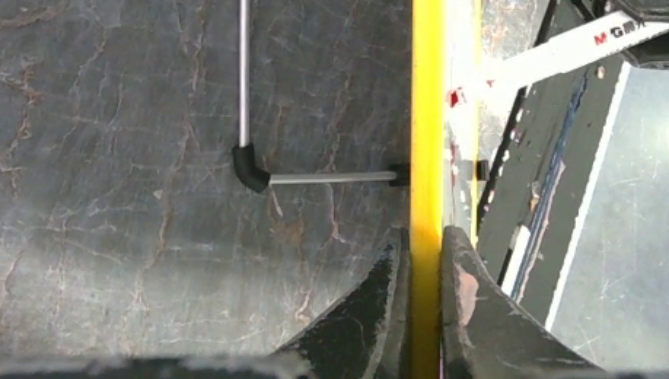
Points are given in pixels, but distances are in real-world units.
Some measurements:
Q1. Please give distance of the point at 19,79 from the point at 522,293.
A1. That's roughly 36.2 cm.

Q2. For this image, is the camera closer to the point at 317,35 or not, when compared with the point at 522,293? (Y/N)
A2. Y

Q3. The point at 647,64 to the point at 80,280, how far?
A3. Approximately 23.7 cm.

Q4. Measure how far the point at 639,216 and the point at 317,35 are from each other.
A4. Around 40.7 cm.

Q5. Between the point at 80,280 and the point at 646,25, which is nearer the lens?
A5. the point at 646,25

